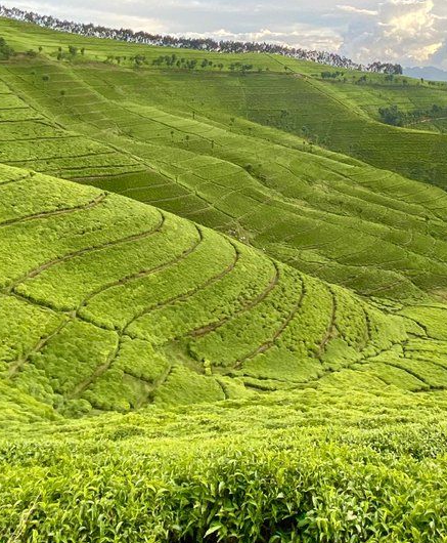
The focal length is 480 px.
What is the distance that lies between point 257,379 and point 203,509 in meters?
42.1

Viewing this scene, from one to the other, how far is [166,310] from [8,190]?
2750cm

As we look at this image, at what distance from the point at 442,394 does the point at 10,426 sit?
36697 millimetres

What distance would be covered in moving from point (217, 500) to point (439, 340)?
65.1 metres

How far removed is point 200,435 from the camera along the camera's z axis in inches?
852

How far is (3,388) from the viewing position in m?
38.7

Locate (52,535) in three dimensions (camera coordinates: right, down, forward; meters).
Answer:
(-2.22, 3.40, 8.47)

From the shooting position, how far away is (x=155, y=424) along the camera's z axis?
27.4m

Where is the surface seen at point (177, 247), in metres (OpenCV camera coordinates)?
(-5.47, -4.07, 66.26)

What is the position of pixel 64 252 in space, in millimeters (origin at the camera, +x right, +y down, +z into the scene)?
(-17099, -3209, 58698)

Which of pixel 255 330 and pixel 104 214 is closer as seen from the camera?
pixel 255 330

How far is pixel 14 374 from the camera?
41337mm

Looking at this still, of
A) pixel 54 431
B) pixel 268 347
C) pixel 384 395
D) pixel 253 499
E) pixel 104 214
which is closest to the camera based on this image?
pixel 253 499

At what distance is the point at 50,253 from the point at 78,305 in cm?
956

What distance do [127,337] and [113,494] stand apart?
1613 inches

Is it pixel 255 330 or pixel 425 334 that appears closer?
pixel 255 330

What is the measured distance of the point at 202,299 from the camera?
58781 mm

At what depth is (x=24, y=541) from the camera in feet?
27.8

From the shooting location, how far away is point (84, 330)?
47930mm

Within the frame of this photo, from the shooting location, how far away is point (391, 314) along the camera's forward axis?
74317mm

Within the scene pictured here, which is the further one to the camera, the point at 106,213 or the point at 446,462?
the point at 106,213

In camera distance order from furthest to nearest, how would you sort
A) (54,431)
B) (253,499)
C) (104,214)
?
(104,214), (54,431), (253,499)

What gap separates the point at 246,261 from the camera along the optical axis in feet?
230
